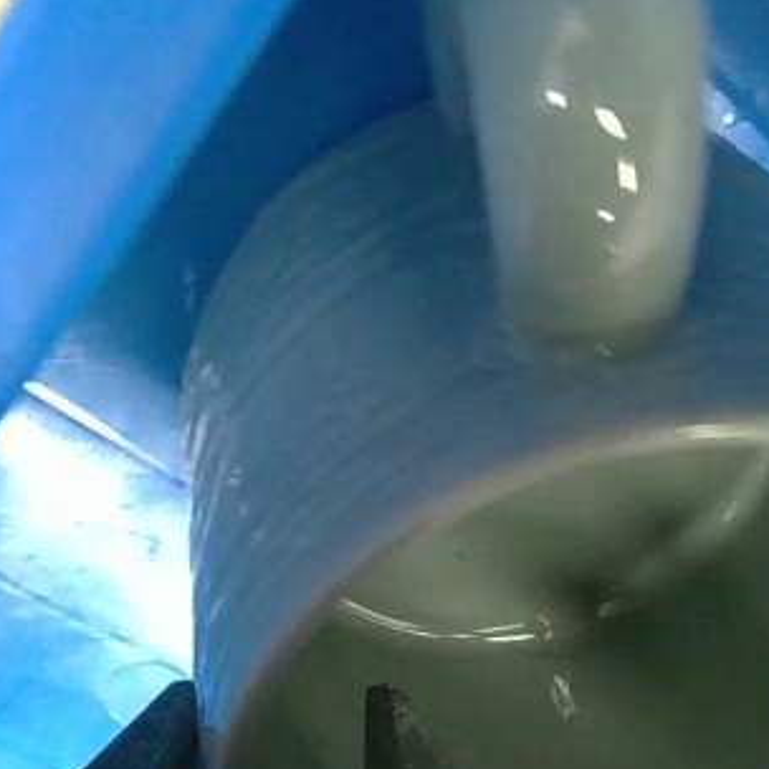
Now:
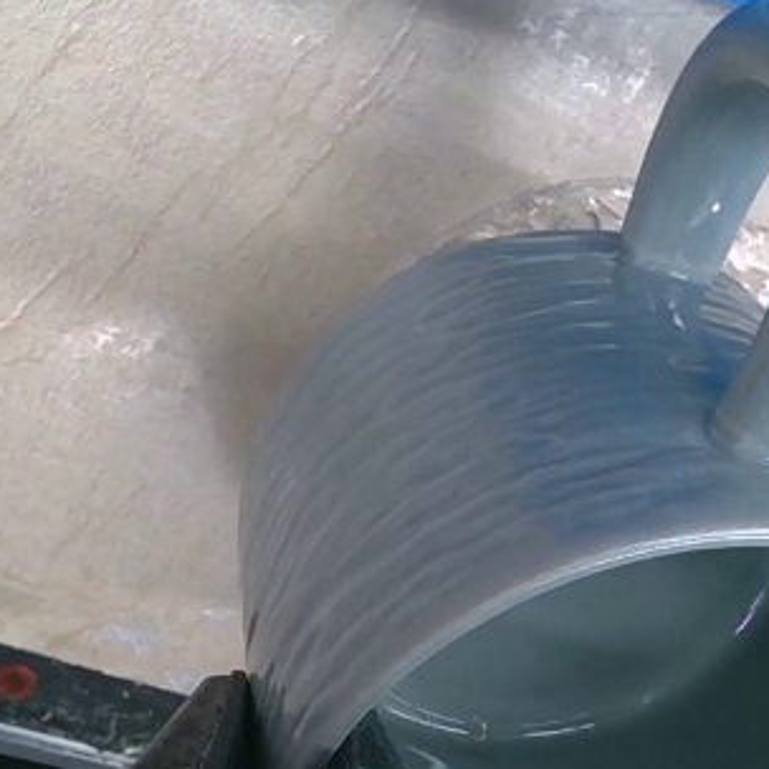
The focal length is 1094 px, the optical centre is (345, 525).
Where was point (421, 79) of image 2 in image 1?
out of view
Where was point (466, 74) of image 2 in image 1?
out of view
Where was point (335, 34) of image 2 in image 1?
out of view
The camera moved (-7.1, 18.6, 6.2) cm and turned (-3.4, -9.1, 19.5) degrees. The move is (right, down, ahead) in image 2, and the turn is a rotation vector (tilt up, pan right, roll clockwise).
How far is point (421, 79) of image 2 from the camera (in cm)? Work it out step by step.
Same point in image 1: out of view, so can't triangulate
Estimated depth ≈ 19.0 cm
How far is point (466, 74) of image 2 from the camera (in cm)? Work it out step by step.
Same point in image 1: out of view, so can't triangulate
Estimated depth ≈ 19.1 cm
